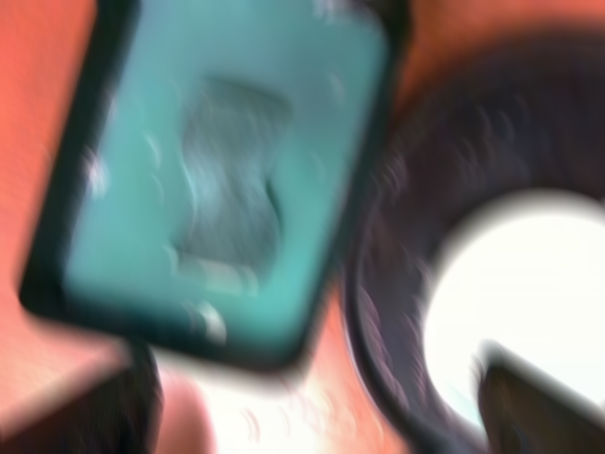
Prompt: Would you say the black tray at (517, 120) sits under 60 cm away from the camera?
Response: Yep

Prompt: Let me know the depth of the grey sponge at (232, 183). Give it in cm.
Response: ~28.1 cm

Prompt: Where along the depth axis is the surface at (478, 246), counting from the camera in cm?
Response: ~30.8 cm

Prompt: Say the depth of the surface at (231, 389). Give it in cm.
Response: ~31.0 cm

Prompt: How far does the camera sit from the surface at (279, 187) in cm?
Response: ~29.4 cm

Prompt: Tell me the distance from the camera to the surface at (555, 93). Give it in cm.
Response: ~29.8 cm

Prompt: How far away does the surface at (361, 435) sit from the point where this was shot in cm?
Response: ~32.0 cm

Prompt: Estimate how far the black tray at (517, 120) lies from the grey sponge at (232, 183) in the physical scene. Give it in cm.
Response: ~21.5 cm

